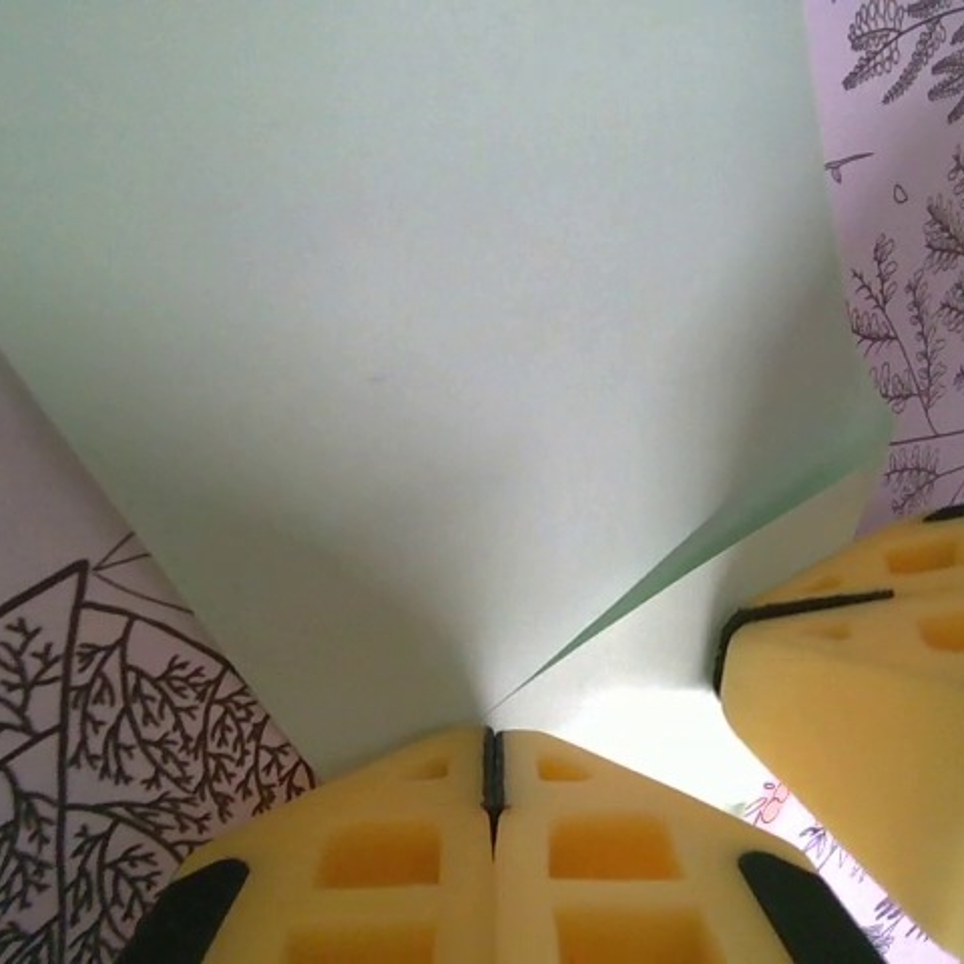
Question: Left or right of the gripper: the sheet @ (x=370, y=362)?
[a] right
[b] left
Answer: [b]

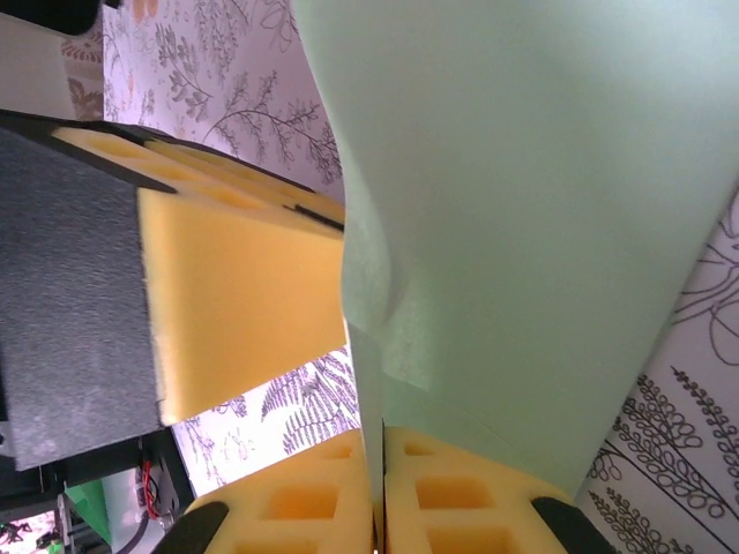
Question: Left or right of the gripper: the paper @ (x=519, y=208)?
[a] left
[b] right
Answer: [b]

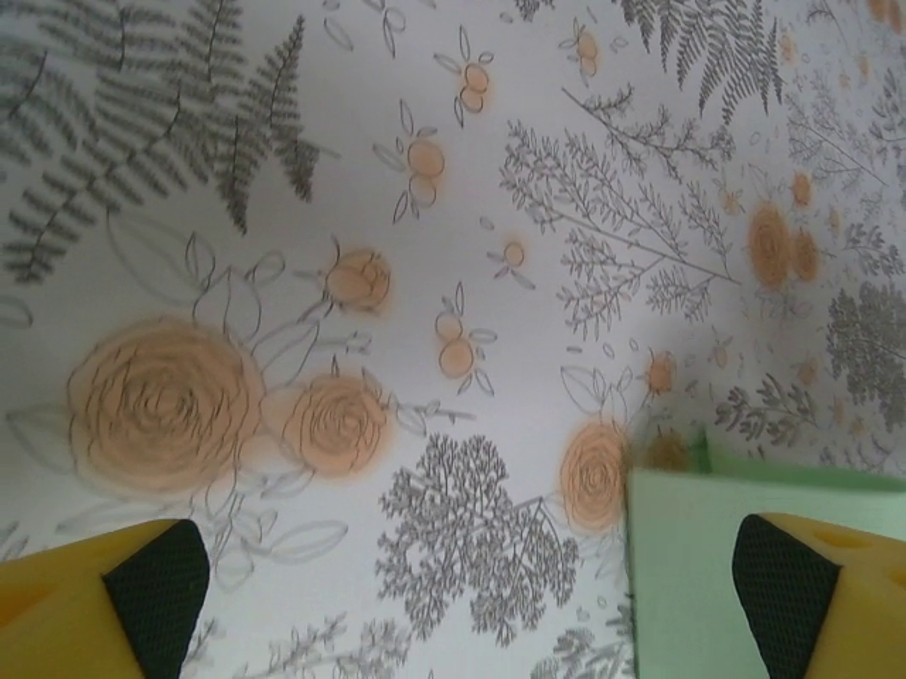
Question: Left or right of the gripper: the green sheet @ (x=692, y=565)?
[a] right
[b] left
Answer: [a]

